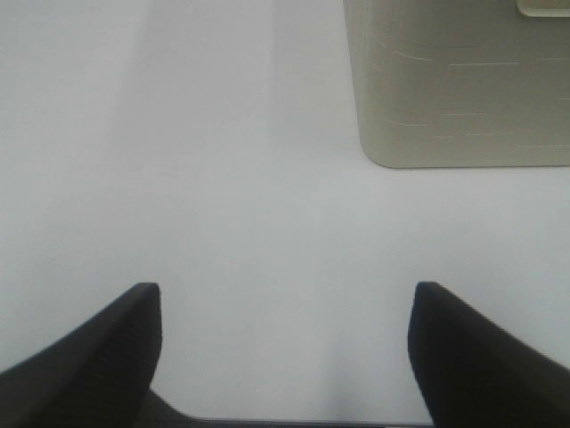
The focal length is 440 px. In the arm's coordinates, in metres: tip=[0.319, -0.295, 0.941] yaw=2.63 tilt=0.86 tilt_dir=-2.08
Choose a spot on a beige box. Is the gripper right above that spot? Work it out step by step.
Beige box: pixel (454, 80)
Going straight down, the gripper lands at: (277, 393)
Offset right in the image ~ 0.122 m
Offset up in the image ~ 0.190 m
Image right, in the arm's axes = (cos(yaw), sin(yaw)) = (cos(2.63), sin(2.63)) = (-0.872, 0.490)
Image up, in the arm's axes = (-sin(yaw), cos(yaw)) = (-0.490, -0.872)
Move = offset right * image right + offset up * image up = 0.122 * (-0.872, 0.490) + 0.190 * (-0.490, -0.872) = (-0.199, -0.106) m
New position = tip + move = (0.319, -0.295) + (-0.199, -0.106) = (0.120, -0.401) m
Distance to move = sqrt((-0.199)**2 + (-0.106)**2) = 0.225 m
Lined up (within 0.02 m)? 0.225 >= 0.02, so no
